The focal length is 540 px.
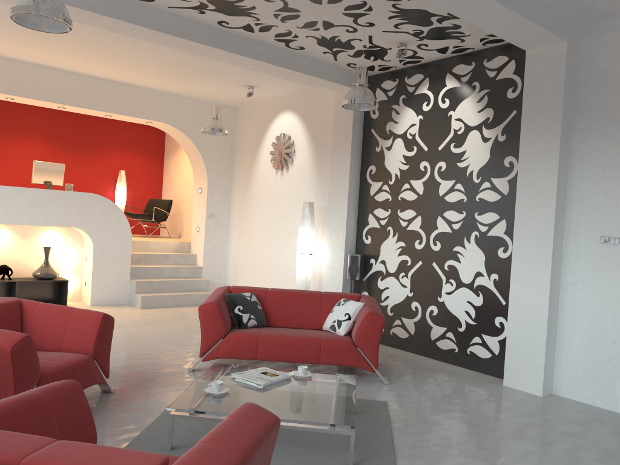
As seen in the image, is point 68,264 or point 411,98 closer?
point 411,98

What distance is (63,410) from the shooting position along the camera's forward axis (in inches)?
92.1

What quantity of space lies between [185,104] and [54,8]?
569cm

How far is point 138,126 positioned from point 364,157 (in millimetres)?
6472

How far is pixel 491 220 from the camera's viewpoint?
18.7 ft

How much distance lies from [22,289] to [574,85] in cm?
779

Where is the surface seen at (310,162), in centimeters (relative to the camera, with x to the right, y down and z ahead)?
(1, -105, 808)

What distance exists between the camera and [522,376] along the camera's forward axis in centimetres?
516

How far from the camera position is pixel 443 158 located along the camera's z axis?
621 centimetres

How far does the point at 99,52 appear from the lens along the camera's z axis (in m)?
6.91

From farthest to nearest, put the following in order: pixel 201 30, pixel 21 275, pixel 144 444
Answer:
pixel 21 275
pixel 201 30
pixel 144 444

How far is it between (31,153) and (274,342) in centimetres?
777

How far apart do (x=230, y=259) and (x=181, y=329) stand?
284 cm

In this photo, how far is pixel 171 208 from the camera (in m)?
11.1

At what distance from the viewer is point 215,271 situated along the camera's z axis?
968 centimetres

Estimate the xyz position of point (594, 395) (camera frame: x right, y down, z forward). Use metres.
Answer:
(2.56, 1.47, 4.84)

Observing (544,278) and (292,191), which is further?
(292,191)

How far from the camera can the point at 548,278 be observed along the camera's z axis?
16.4ft

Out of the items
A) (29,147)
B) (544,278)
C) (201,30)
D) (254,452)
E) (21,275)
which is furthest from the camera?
(29,147)

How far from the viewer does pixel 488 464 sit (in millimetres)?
3469

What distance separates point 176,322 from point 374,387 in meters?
3.47

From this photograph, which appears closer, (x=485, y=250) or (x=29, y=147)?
(x=485, y=250)

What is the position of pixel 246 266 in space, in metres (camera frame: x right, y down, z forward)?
(-1.10, 0.58, 9.32)
